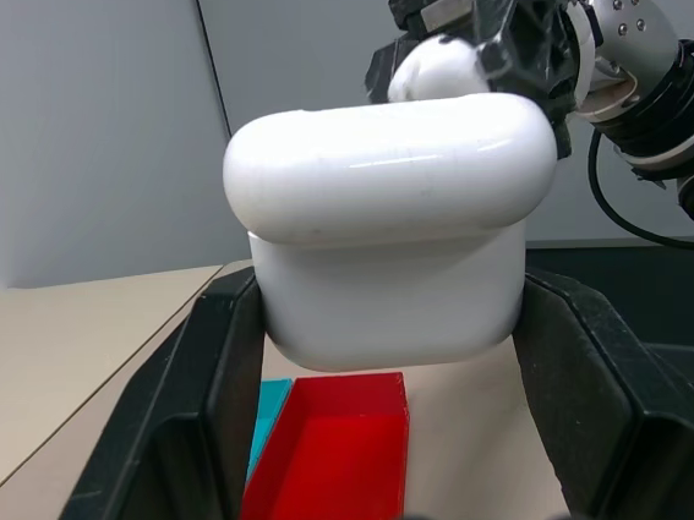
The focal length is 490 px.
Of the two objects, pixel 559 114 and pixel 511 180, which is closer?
pixel 511 180

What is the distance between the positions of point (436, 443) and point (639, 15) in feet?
0.826

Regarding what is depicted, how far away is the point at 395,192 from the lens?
69 mm

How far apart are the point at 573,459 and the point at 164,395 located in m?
0.059

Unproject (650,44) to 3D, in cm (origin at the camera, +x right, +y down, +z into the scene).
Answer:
(14.6, -10.4, 23.1)

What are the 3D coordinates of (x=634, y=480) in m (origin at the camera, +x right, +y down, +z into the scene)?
(0.037, 0.029, 0.063)

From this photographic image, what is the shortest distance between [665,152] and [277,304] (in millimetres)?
280

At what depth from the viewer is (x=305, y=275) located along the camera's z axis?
84 millimetres

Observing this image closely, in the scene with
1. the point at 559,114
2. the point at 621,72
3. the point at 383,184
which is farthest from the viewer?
the point at 621,72

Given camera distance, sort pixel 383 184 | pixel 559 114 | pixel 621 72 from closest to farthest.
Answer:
pixel 383 184
pixel 559 114
pixel 621 72

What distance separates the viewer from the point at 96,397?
43.1cm

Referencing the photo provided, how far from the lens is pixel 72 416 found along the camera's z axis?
407 mm

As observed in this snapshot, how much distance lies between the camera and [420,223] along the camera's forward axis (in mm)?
73

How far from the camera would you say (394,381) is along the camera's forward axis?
0.314 m

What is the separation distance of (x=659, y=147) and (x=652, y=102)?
0.101 ft

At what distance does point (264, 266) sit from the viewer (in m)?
0.084

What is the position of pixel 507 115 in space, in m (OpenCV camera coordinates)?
(0.023, -0.021, 0.071)

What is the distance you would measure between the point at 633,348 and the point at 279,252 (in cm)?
5.5

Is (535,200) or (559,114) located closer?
(535,200)

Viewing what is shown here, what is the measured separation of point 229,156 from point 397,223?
0.028 metres

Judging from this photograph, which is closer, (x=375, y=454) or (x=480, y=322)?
(x=480, y=322)

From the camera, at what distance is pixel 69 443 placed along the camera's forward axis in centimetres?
37.2

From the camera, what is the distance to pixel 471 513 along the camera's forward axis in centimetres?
24.2
